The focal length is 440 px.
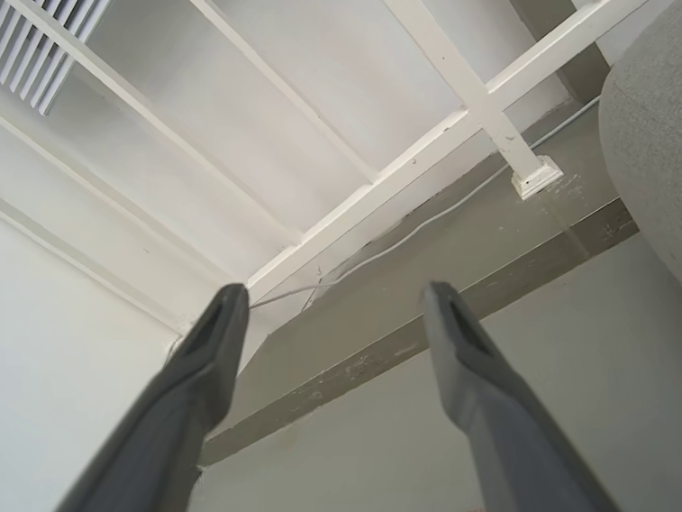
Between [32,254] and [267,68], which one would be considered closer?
[267,68]

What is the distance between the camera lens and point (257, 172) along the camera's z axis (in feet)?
3.329

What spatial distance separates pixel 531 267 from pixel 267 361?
628 mm

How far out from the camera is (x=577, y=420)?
0.521 metres

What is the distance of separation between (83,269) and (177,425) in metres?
0.952

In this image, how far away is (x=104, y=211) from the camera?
3.047ft

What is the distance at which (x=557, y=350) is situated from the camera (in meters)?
0.597

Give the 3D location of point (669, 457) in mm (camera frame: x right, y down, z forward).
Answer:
(322, 197, 434)

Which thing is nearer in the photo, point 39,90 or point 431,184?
point 39,90

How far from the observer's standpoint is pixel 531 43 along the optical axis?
83.9cm

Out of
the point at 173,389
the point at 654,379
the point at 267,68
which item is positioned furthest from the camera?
the point at 267,68

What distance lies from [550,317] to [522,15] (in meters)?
0.517

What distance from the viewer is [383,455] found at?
2.281 feet

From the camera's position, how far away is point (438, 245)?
2.706ft

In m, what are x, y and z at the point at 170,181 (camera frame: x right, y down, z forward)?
(-0.404, -0.177, 1.030)

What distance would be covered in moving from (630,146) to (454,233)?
48.2cm

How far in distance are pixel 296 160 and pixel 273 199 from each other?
0.117 meters

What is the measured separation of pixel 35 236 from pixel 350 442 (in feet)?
2.371

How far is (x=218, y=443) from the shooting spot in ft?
3.221

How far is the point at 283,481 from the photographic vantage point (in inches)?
32.41

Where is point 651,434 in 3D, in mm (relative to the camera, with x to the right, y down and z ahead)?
(320, 183, 458)

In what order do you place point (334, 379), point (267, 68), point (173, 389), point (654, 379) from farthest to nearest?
point (334, 379) → point (267, 68) → point (654, 379) → point (173, 389)

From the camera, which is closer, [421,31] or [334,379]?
[421,31]
